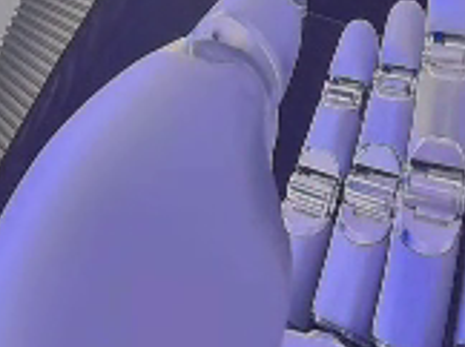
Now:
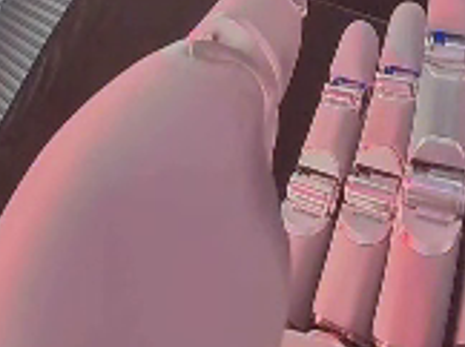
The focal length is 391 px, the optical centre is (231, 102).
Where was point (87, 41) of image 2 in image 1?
[100, 59]
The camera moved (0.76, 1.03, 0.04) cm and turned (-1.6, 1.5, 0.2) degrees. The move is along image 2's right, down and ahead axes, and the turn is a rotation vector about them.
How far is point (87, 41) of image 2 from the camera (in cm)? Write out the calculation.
Match in image 1: (100, 59)
Lens distortion: too large to triangulate
Depth by eye: about 106.5 cm
